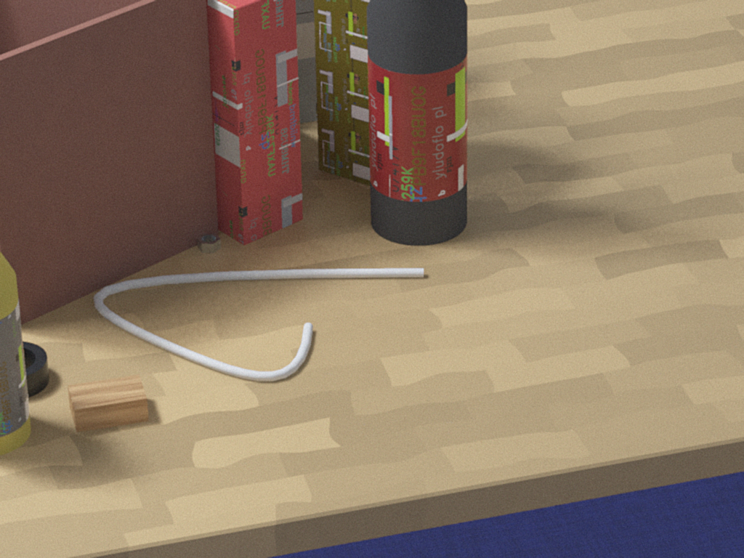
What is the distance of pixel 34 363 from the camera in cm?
200.2

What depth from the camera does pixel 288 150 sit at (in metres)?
2.162

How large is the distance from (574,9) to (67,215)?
2.076 feet

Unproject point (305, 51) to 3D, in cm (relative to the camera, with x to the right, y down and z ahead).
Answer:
(-5.5, -18.8, 230.5)

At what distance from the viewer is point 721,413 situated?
6.458 feet

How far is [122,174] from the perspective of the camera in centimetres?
209.0

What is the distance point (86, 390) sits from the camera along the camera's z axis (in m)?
1.970

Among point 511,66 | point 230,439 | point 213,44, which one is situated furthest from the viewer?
point 511,66

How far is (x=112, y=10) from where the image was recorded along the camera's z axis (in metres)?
2.170

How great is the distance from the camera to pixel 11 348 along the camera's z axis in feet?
6.252

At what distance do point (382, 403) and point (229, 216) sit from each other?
0.260 metres

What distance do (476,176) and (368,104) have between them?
0.156 meters

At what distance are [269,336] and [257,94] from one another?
0.191 meters

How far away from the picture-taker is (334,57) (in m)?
2.205

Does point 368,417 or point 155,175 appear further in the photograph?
point 155,175

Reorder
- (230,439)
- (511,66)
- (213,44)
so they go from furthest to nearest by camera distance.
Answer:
(511,66)
(213,44)
(230,439)

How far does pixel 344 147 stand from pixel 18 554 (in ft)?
1.760

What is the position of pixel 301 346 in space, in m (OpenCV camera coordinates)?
(-0.051, 0.049, 2.038)

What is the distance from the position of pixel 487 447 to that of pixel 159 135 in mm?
367

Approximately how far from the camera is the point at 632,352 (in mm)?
2036

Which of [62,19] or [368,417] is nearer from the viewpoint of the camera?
[368,417]

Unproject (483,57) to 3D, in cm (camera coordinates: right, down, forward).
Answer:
(9.7, -19.4, 243.7)

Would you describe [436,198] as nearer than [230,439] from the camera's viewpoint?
No
